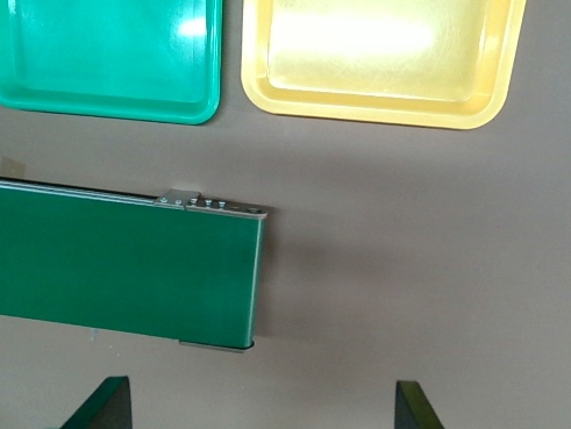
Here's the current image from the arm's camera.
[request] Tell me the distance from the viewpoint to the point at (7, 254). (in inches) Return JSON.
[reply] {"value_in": 19.0}
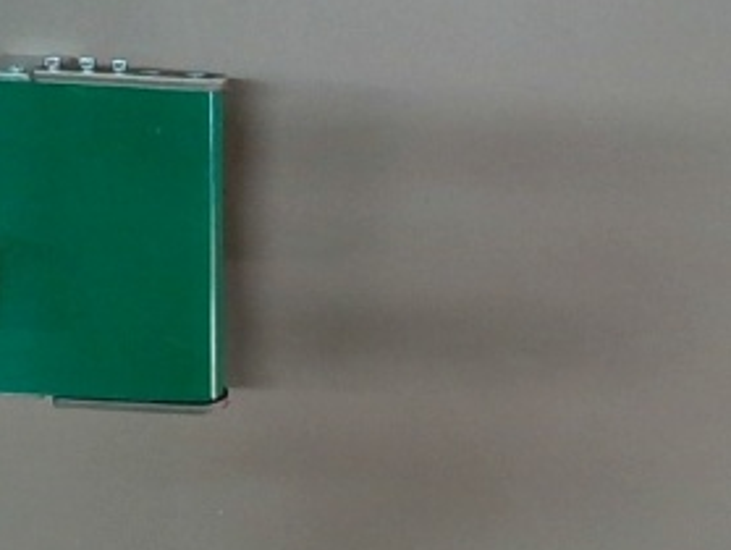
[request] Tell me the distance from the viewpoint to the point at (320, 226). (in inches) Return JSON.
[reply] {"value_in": 20.8}
